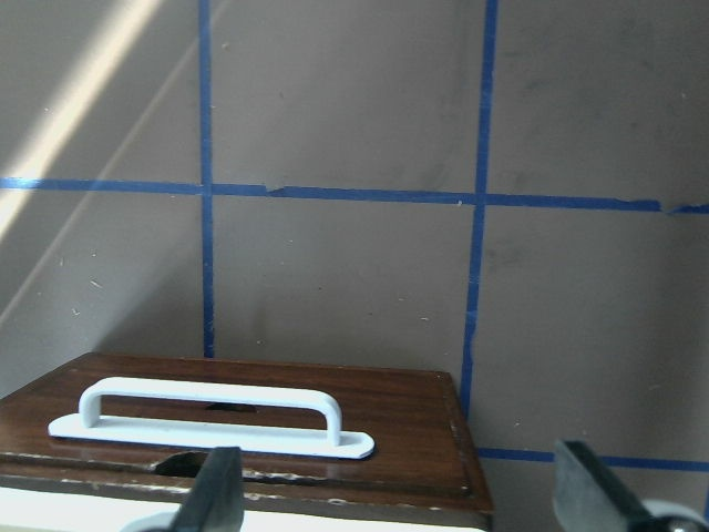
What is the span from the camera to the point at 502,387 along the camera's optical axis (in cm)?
46.7

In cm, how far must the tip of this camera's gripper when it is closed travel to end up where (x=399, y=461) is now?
16.8

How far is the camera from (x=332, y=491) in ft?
0.925

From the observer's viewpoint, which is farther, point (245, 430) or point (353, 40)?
point (353, 40)

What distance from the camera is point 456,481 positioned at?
0.294 metres

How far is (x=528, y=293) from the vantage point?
45.0 centimetres

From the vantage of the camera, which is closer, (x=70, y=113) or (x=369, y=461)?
(x=369, y=461)

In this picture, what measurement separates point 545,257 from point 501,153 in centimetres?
9.7

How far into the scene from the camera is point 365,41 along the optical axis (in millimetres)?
423

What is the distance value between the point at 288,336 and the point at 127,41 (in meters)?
0.291

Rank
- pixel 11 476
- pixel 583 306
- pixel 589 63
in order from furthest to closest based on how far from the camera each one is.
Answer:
pixel 583 306 > pixel 589 63 > pixel 11 476

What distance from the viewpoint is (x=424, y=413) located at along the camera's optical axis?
37.8 cm

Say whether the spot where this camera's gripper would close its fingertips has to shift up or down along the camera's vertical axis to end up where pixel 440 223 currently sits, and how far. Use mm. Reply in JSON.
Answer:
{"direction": "up", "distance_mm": 97}

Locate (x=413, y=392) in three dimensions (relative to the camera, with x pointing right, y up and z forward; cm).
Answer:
(4.7, -10.1, 41.7)

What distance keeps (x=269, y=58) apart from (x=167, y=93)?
0.094 m

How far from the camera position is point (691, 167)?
1.385ft

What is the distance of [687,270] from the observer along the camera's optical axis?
437 mm

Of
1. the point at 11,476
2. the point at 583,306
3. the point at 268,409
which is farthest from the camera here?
the point at 583,306

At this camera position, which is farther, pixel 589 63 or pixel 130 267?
pixel 130 267

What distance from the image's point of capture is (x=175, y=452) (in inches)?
12.37

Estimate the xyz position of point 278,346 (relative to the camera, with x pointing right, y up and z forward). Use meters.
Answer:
(-0.072, -0.072, 0.476)

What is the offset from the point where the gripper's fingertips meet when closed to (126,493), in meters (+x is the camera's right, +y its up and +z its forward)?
(-0.137, -0.065, 0.119)

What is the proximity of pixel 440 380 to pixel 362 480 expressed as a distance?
0.169 m

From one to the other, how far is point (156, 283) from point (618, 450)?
1.480 ft

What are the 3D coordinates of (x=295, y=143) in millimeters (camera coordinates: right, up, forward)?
(-52, 107, 442)

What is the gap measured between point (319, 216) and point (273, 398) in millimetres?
179

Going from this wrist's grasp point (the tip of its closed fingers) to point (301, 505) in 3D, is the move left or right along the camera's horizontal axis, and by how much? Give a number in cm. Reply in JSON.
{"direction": "left", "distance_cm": 4.1}
